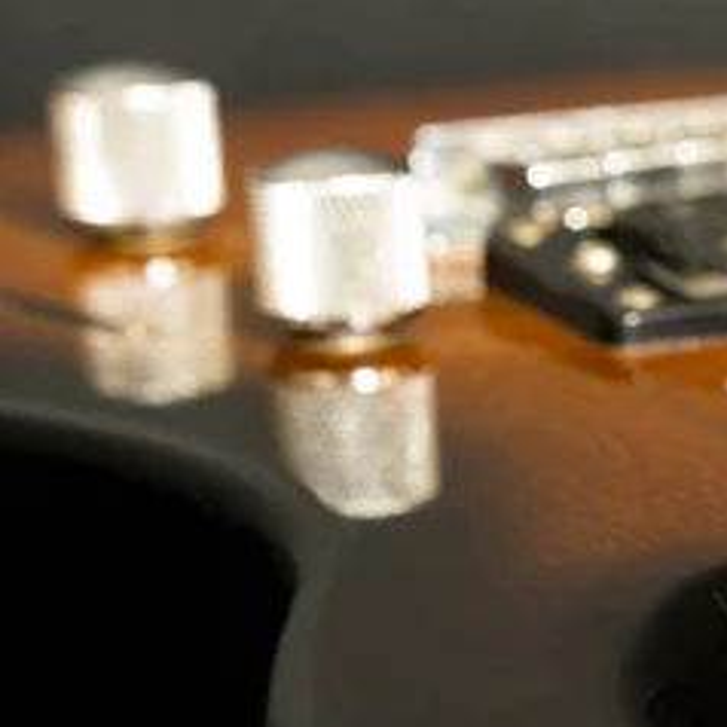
The chrome knob at (337,242) lies at roughly 46cm from the camera.
Of the spot at (499,493) and the spot at (84,245), the shallower in depth is the spot at (499,493).
Measured point to point, the spot at (273,224) and the spot at (84,245) are 7cm apart.
Between the spot at (197,209) and the chrome knob at (337,242), the distance is 6cm.
The spot at (197,209) is at a depth of 51cm.
Along the camera's viewing axis, the spot at (273,224) is 46cm out.
